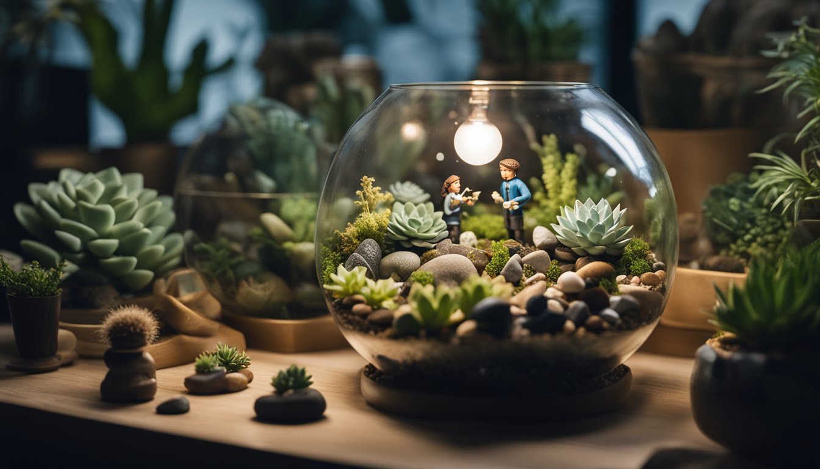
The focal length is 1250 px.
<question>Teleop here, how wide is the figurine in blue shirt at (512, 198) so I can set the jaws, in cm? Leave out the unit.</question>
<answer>2.8</answer>
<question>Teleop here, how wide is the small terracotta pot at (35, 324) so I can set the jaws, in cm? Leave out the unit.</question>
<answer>4.5</answer>
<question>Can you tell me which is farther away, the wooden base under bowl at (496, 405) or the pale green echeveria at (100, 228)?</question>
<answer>pale green echeveria</answer>
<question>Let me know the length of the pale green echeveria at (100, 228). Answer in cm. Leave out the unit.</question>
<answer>13.4</answer>
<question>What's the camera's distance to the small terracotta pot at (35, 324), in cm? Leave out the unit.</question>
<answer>91.7</answer>
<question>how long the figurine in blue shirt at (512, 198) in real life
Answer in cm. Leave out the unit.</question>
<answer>6.1</answer>
